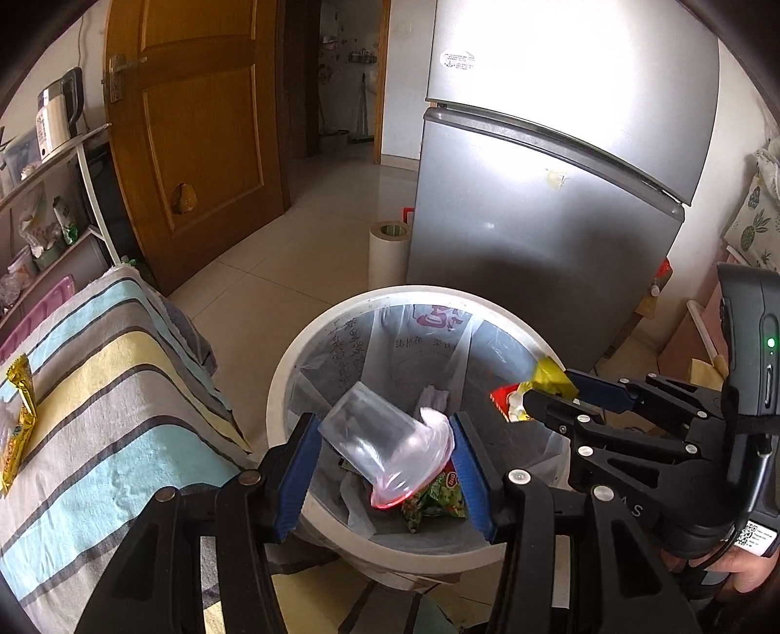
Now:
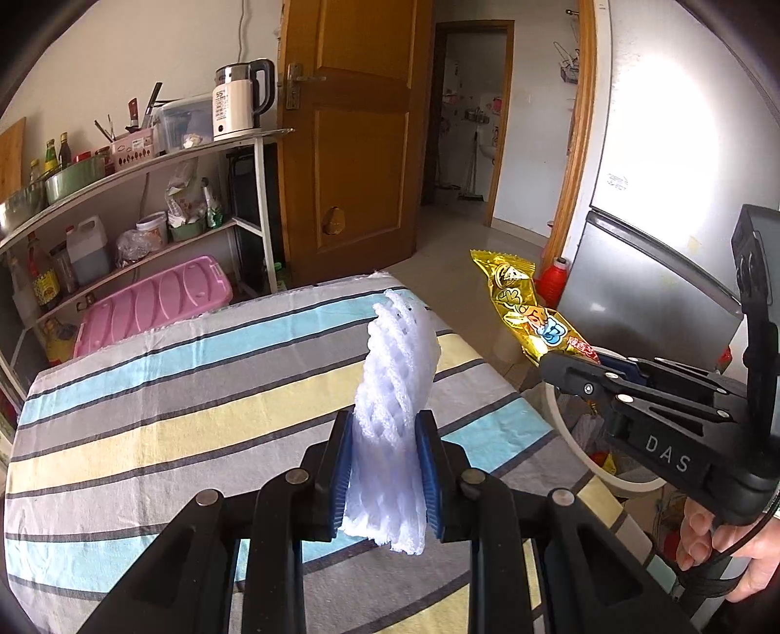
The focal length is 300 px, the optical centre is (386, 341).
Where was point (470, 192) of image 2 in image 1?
[363, 134]
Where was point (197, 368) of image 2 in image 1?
out of view
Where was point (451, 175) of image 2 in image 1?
[338, 121]
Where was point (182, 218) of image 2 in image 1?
[40, 247]
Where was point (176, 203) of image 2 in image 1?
[32, 235]
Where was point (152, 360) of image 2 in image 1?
out of view
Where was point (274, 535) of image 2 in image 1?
on the gripper
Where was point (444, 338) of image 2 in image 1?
[113, 343]
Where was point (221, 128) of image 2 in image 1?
[43, 151]
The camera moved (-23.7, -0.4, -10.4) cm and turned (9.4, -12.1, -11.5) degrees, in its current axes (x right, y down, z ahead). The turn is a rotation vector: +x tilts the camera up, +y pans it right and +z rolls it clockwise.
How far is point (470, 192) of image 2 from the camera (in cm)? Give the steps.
Match in image 1: (363, 134)
Lens distortion: too large to triangulate
Depth by eye ≈ 316.2 cm
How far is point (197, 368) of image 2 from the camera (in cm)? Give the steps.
Match in image 1: out of view, so can't triangulate
Depth by eye ≈ 25.5 cm
